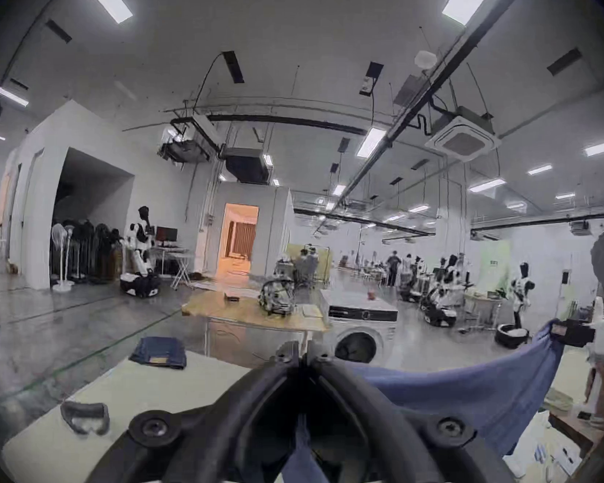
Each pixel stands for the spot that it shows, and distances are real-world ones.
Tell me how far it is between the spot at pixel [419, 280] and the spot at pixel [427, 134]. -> 4.94 m
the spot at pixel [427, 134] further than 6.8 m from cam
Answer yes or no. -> no
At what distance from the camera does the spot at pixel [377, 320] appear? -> 1.47 m
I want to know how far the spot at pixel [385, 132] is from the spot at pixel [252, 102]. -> 4.12 m
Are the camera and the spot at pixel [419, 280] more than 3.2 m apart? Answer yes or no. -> yes
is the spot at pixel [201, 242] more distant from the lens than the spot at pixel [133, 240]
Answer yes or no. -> yes
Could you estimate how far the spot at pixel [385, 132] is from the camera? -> 3.16 m
